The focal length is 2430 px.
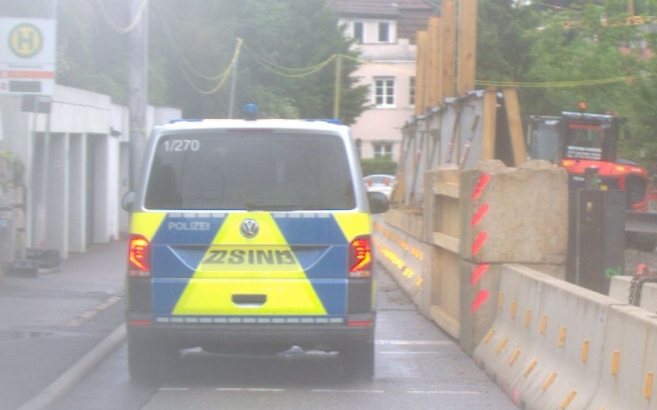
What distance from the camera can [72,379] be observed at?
1704cm

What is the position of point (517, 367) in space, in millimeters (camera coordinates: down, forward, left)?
(1199, 18103, -1396)

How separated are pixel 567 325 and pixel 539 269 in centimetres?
278

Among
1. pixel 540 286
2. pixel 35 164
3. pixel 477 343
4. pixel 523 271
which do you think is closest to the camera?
pixel 540 286

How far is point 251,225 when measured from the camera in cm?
1684

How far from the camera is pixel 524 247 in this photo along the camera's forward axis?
2044cm

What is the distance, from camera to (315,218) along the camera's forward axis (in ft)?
55.7

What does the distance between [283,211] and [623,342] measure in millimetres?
4093

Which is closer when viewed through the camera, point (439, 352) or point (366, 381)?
point (366, 381)

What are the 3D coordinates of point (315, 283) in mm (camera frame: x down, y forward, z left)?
(539, 16921, 89)

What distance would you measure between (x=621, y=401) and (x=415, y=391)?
4.01 metres

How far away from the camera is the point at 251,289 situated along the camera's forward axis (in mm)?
16943

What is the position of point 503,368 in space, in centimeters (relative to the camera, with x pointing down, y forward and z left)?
(128, 1923, -137)

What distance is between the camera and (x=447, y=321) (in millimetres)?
24690

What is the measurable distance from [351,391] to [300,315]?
0.64m

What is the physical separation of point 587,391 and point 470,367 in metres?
5.66

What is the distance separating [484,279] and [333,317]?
4.66m

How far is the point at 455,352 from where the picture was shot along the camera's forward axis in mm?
20617

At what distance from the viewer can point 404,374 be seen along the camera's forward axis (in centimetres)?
1846

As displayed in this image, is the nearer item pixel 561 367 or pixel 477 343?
pixel 561 367

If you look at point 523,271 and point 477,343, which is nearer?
point 523,271

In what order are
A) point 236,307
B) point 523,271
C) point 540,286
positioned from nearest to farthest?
point 236,307 → point 540,286 → point 523,271

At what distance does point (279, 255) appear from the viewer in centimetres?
1917
